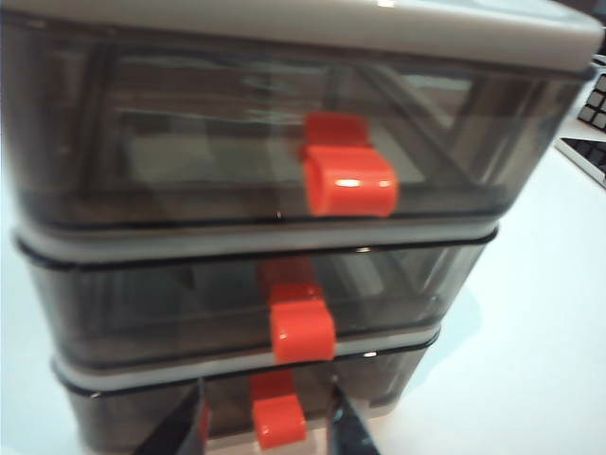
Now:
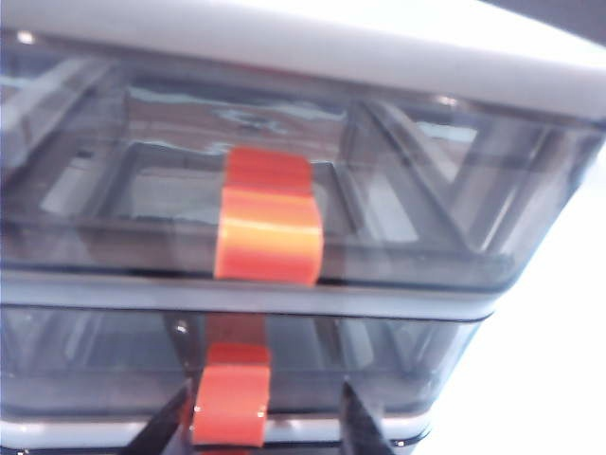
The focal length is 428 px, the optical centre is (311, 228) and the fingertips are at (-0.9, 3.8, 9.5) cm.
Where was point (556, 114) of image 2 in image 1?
[542, 68]
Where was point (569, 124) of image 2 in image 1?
[551, 75]
